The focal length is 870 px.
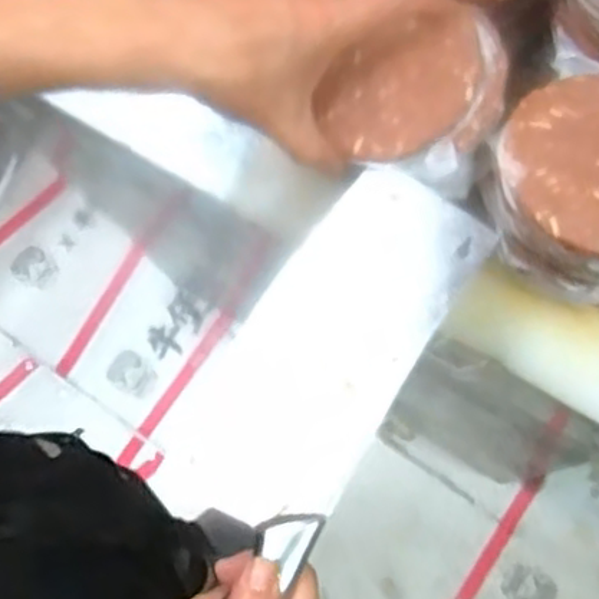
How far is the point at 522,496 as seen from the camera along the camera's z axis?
1.24 m

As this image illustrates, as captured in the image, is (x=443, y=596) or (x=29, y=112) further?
(x=29, y=112)

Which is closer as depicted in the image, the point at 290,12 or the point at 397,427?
the point at 290,12

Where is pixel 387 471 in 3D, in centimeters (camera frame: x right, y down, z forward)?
(13.0, 25.2, 129.0)

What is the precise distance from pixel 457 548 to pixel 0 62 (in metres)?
1.05

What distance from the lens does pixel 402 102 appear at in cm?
45.6

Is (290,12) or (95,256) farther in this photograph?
(95,256)

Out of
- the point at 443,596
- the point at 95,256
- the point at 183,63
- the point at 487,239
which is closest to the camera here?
the point at 183,63

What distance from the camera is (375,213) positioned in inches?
18.05

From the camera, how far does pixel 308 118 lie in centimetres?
44.0

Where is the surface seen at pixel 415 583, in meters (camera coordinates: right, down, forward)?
(0.168, 0.404, 1.261)

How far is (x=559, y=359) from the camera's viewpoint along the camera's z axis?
20.85 inches

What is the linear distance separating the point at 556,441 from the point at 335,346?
11.12 inches

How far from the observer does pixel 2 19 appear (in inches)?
14.94

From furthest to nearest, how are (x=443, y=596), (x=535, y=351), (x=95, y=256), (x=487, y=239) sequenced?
(x=95, y=256), (x=443, y=596), (x=535, y=351), (x=487, y=239)

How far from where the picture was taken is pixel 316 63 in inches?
16.85

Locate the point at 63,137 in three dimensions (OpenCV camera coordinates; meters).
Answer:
(-0.385, -0.268, 1.441)

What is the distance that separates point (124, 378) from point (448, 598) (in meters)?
0.58

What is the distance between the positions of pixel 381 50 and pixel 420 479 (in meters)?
0.91

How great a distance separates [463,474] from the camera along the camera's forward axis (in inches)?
49.74

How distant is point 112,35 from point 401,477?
1.00 metres

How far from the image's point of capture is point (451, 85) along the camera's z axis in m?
0.46

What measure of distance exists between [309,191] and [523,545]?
0.84 m
